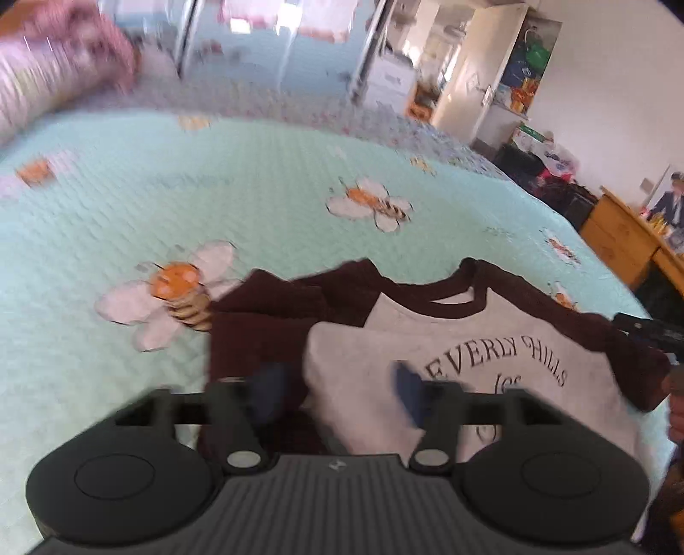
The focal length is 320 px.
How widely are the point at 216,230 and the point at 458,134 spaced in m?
2.838

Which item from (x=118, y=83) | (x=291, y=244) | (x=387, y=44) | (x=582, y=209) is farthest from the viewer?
(x=387, y=44)

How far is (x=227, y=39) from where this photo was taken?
149.9cm

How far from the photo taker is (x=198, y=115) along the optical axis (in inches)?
25.85

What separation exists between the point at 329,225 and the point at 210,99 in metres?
0.778

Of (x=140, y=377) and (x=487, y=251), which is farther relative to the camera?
(x=487, y=251)

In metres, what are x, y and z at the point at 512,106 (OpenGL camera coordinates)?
(1.522, 1.588, -2.109)

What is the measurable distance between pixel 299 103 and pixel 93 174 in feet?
2.835

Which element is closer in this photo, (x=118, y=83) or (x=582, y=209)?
(x=118, y=83)

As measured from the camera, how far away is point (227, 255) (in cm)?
31.5

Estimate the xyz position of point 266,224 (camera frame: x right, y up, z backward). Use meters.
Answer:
(-0.084, 0.080, -0.374)

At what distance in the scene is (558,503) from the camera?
0.038 metres

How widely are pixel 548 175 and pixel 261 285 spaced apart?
2.136 m

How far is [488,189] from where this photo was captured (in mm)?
824

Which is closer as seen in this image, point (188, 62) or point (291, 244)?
point (291, 244)

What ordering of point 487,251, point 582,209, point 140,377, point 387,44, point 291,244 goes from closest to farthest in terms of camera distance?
1. point 140,377
2. point 291,244
3. point 487,251
4. point 582,209
5. point 387,44

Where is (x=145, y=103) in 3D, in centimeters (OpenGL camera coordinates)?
(-55.9, 54.6, -68.7)

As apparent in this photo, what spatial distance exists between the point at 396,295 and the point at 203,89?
1094 millimetres

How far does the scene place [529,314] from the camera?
0.371 metres

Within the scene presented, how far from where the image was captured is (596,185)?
1.489 metres

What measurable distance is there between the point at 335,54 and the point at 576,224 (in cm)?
186.5

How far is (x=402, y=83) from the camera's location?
200.1 cm

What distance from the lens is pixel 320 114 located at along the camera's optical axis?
0.953 metres
